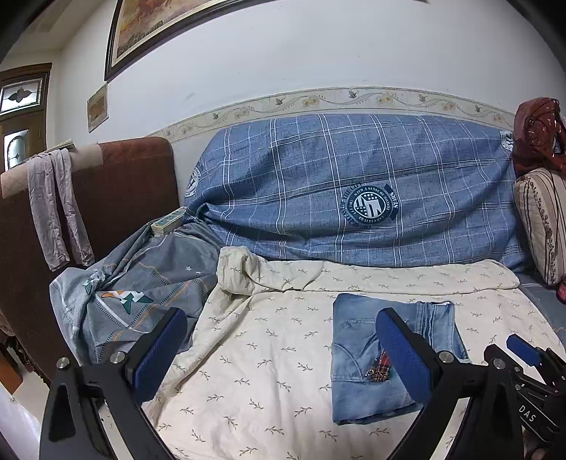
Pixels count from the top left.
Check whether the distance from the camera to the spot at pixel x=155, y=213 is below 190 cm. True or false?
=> true
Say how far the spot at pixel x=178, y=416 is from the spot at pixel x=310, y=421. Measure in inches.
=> Just about 7.7 in.
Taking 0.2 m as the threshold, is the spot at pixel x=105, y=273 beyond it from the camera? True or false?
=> true
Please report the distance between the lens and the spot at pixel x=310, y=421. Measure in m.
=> The depth is 0.214 m.
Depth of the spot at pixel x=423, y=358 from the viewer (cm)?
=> The spot at pixel x=423, y=358 sits about 6.0 cm away.
